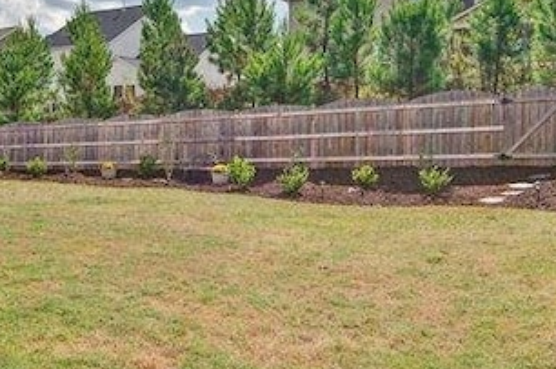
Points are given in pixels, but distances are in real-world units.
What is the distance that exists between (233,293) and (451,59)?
16.9 meters

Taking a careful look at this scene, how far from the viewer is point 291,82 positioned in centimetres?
1803

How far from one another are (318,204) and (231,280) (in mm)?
5653

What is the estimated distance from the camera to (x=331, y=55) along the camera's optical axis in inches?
801

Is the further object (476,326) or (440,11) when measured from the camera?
(440,11)

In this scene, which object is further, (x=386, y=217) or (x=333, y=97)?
(x=333, y=97)

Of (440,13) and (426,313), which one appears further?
(440,13)

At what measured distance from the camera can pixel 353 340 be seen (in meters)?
4.54

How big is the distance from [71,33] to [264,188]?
13924mm

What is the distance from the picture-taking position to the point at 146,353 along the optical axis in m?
4.11

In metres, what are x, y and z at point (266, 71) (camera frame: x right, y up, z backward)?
(-0.36, 3.33, -18.02)

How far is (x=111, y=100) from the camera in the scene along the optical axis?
22491 mm

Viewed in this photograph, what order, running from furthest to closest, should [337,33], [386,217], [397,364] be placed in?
[337,33] > [386,217] > [397,364]

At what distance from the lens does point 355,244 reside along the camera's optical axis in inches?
297

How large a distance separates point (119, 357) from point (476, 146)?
11.0m

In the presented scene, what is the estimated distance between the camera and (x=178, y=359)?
4066mm

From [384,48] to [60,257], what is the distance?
1305 cm

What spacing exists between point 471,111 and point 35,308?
10877 mm

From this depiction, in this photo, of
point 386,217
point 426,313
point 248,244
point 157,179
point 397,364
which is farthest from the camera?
point 157,179

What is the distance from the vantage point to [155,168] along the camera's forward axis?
16.7 metres

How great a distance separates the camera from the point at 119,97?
1169 inches

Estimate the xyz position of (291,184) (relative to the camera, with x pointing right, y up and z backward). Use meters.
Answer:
(0.26, 0.02, -12.47)

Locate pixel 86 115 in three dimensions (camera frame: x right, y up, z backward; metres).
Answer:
(-7.10, 2.57, -22.40)
